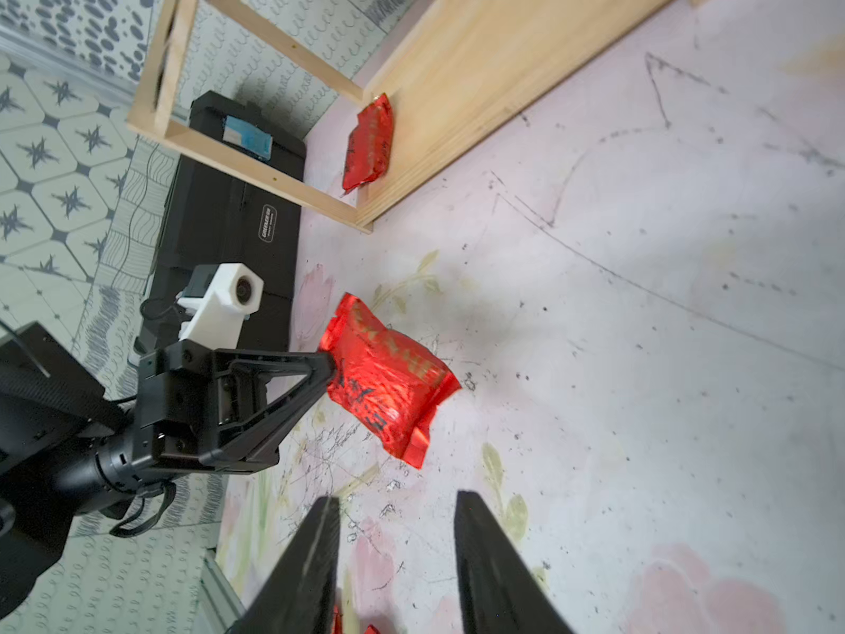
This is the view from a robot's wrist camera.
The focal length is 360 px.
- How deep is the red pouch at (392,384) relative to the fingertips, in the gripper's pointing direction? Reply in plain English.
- The forward offset of the red pouch at (392,384) from the gripper's fingertips along the gripper's axis is 9.4 centimetres.
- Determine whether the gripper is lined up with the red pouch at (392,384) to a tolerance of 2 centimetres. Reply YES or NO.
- NO
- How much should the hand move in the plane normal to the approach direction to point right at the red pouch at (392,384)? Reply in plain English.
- The in-plane displacement from the gripper axis to the red pouch at (392,384) amounts to 0.1 centimetres left and 3.3 centimetres down.
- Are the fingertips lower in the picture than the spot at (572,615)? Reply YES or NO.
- NO.
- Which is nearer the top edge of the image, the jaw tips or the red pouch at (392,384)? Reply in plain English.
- The red pouch at (392,384) is nearer the top of the image than the jaw tips.
